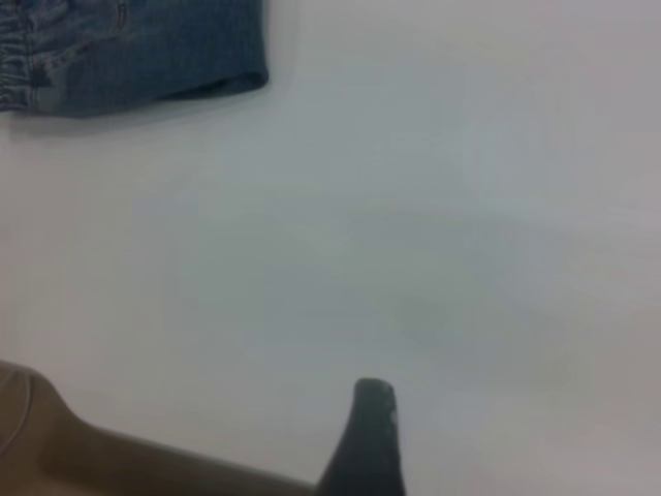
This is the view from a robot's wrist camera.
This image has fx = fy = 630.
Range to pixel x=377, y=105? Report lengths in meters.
0.502 m
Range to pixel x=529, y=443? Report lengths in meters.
0.379 m
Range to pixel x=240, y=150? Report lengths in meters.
0.490 m
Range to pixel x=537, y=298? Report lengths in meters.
0.421 m
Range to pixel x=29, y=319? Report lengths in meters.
0.439 m
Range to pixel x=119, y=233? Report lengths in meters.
0.464 m
